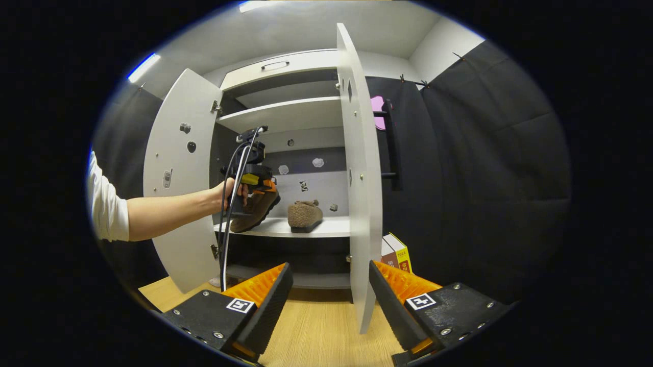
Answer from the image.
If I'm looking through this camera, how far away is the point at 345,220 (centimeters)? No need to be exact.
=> roughly 58cm
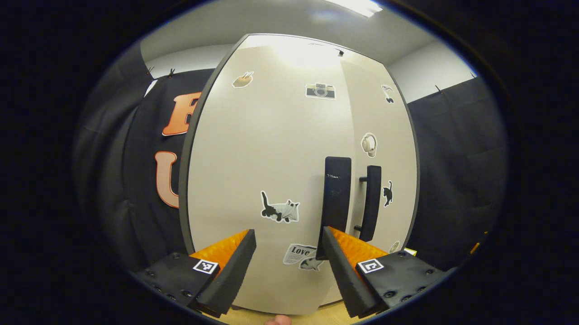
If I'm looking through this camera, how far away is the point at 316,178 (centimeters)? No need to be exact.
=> roughly 21cm
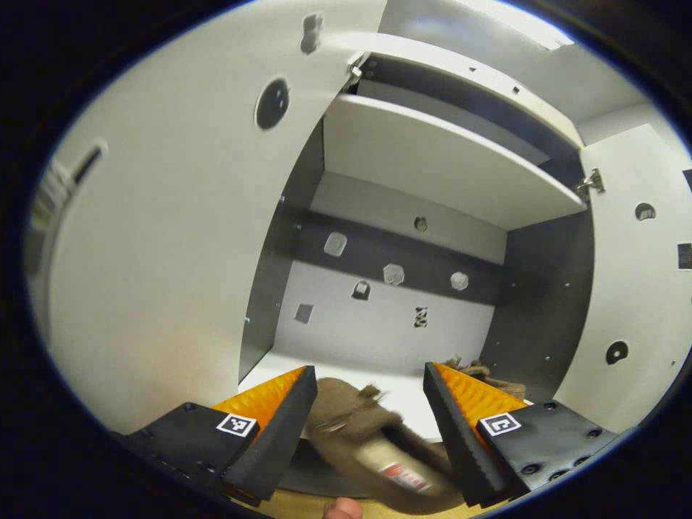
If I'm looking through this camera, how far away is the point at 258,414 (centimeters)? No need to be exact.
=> roughly 8cm
